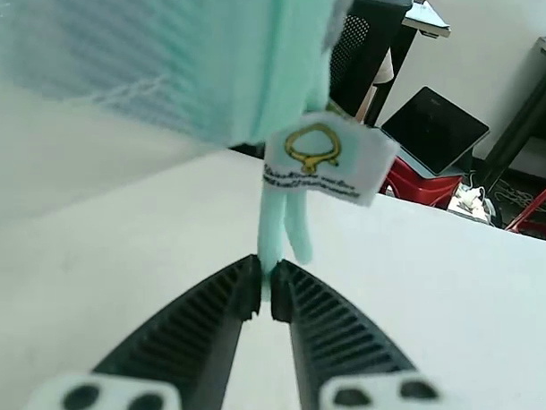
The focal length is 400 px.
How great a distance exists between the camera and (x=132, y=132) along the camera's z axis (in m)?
0.41

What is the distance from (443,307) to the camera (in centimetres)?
32.9

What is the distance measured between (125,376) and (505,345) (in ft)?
1.07

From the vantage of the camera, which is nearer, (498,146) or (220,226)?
(220,226)

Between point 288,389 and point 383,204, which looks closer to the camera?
point 288,389

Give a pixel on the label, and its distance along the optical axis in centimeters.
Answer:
(324, 158), 12.3 centimeters

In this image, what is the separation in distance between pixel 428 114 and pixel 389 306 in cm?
111.5

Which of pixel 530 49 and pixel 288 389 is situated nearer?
pixel 288 389

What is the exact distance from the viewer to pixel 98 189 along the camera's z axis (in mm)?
331

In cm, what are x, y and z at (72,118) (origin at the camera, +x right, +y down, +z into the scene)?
(-19.6, -8.4, 39.9)

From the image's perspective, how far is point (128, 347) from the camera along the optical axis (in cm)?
8.9

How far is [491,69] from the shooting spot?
1.96 m

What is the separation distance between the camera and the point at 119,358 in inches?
3.35

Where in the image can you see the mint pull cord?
(276, 226)

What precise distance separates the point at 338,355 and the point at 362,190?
5.4 cm

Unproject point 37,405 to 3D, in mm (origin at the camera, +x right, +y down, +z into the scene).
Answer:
(-41, 35, 71)

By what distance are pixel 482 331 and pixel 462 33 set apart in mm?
1954

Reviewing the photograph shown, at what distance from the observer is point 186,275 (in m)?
0.29

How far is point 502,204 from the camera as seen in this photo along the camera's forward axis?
2017mm
